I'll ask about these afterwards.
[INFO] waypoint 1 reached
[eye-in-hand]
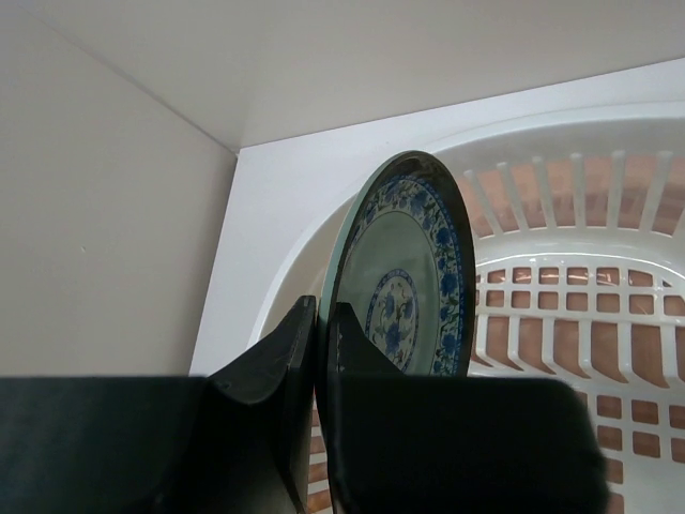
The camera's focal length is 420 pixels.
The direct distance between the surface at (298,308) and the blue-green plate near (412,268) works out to 8.7 cm.
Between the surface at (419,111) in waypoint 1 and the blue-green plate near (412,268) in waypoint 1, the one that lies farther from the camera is the surface at (419,111) in waypoint 1.
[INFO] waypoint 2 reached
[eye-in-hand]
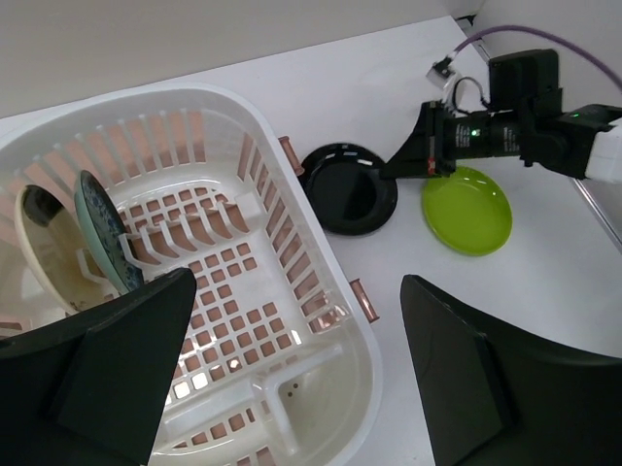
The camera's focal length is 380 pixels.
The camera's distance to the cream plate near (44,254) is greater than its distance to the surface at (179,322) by 21.6 cm.
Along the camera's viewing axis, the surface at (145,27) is 49.5 cm out.
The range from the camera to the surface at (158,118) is 42.0 cm.
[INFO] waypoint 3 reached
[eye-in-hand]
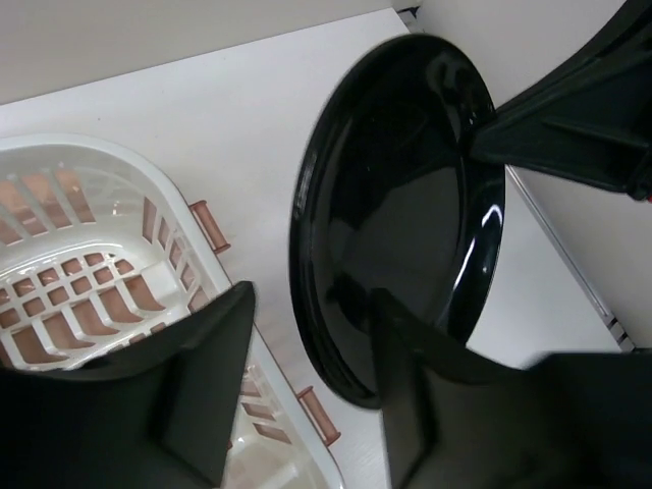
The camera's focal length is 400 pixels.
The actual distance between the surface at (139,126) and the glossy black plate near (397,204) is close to 41.9 cm.
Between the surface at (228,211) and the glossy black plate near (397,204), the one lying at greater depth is the surface at (228,211).
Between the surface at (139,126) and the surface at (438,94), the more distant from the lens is the surface at (139,126).
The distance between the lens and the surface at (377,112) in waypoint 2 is 64.6 cm.
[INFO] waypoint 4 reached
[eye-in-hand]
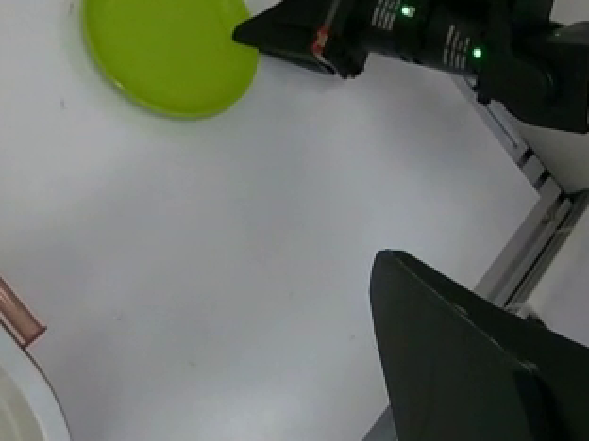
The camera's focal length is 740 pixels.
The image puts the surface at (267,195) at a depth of 59.9 cm.
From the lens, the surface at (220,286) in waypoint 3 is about 29.5 cm away.
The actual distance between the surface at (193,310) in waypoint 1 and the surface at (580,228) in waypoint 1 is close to 48.4 cm.
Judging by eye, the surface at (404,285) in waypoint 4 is 13.0 cm from the camera.
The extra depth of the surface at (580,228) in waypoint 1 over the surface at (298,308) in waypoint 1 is 20.4 cm.
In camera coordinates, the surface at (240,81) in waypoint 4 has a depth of 59.9 cm.
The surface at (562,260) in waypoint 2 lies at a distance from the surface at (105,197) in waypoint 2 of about 67.4 cm.
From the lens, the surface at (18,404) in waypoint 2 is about 6.3 cm away.
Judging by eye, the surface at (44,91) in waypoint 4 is 51.7 cm from the camera.
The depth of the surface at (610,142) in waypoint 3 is 18.7 cm.
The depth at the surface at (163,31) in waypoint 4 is 57.7 cm.
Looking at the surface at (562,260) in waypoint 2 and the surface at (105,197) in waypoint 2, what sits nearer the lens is the surface at (105,197) in waypoint 2.
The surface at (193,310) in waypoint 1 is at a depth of 58.9 cm.
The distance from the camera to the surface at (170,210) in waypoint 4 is 54.9 cm.
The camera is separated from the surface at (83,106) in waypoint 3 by 46.5 cm.
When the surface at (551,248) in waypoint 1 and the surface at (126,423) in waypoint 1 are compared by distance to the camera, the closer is the surface at (126,423) in waypoint 1.
